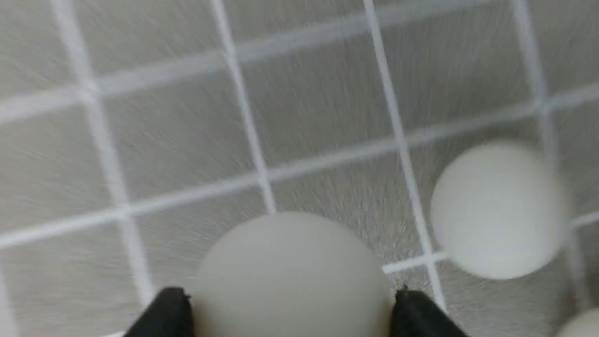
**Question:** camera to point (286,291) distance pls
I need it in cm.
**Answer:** 11.2 centimetres

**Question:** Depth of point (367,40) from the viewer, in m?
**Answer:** 0.200 metres

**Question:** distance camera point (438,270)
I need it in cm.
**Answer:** 20.3 centimetres

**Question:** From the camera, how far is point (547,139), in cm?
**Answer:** 20.5 centimetres

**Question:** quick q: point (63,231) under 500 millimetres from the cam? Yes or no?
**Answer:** yes

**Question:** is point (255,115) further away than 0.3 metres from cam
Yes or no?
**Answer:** no

